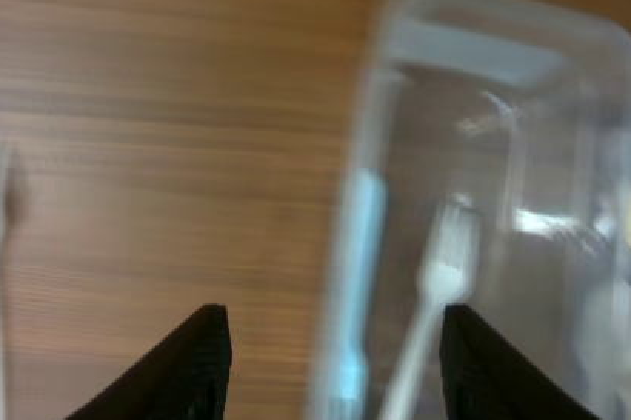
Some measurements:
In this image, how far are the gripper's fingertips from the white fork seen at <448, 270>?
23.6 cm
